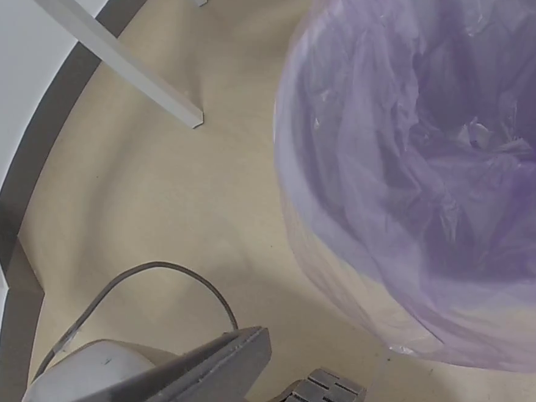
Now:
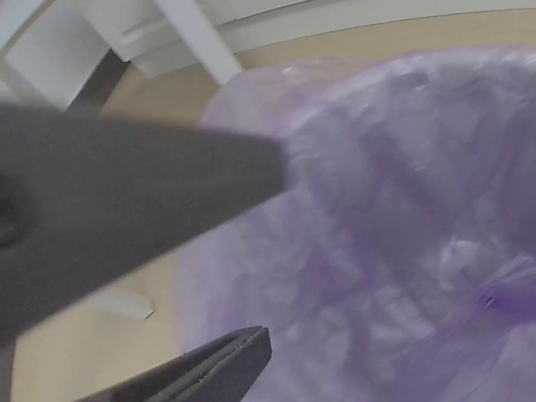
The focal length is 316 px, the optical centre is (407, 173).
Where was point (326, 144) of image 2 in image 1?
out of view
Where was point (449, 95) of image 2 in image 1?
out of view
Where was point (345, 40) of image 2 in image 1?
out of view
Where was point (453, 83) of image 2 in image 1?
out of view
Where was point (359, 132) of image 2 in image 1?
out of view
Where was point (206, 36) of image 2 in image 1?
out of view
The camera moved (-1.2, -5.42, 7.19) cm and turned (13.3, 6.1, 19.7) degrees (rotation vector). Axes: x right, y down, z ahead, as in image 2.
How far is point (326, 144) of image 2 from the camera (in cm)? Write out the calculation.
Same point in image 1: out of view, so can't triangulate
Depth ≈ 16.2 cm
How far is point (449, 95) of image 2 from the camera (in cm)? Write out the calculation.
Same point in image 1: out of view, so can't triangulate
Depth ≈ 15.5 cm
